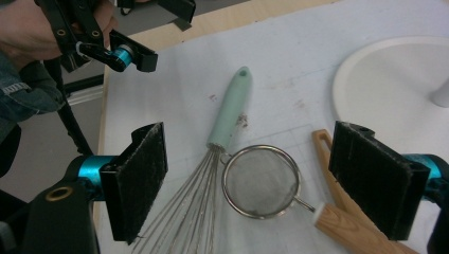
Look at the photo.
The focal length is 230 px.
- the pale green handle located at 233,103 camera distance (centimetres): 26
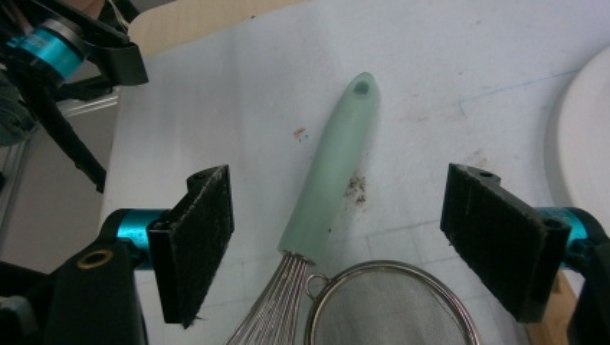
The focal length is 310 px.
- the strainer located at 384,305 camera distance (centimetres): 15
